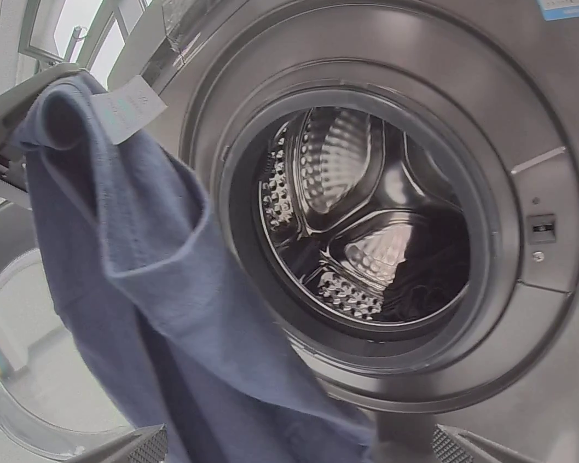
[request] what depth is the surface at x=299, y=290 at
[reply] About 43.5 cm.
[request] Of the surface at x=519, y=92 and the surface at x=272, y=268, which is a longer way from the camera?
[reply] The surface at x=272, y=268.
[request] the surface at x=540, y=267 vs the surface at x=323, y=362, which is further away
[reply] The surface at x=323, y=362.
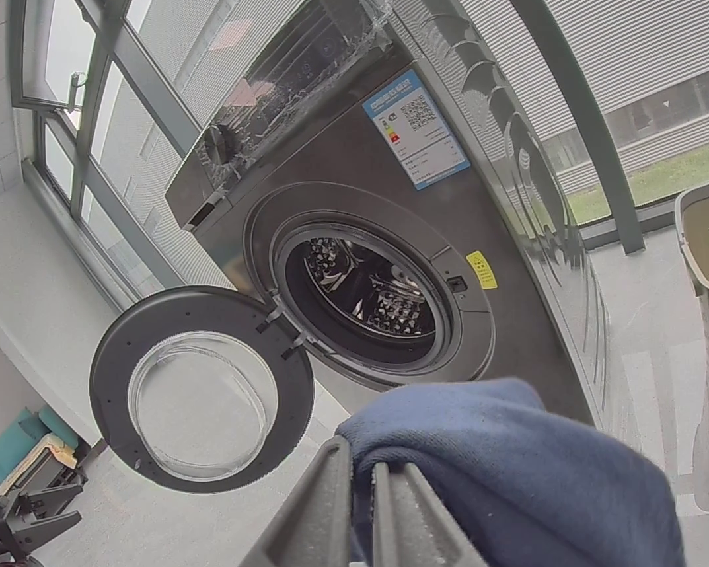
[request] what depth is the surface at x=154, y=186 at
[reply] About 208.7 cm.
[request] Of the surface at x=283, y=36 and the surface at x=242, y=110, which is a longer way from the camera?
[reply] The surface at x=242, y=110.
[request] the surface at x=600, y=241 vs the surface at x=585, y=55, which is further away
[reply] The surface at x=600, y=241.
